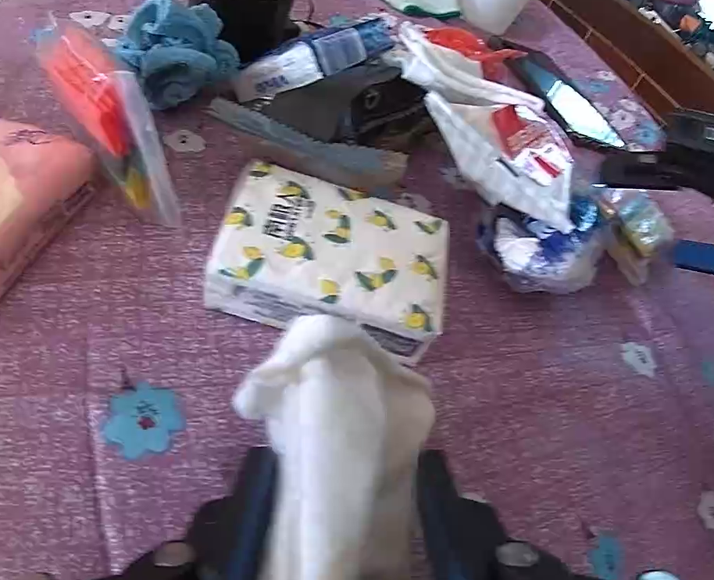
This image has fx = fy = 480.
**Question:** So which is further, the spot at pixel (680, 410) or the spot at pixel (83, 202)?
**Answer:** the spot at pixel (680, 410)

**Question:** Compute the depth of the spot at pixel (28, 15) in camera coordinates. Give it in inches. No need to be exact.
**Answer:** 9 in

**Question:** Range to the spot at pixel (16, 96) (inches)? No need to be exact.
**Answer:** 7 in

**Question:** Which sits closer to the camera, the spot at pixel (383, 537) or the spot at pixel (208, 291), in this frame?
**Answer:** the spot at pixel (383, 537)

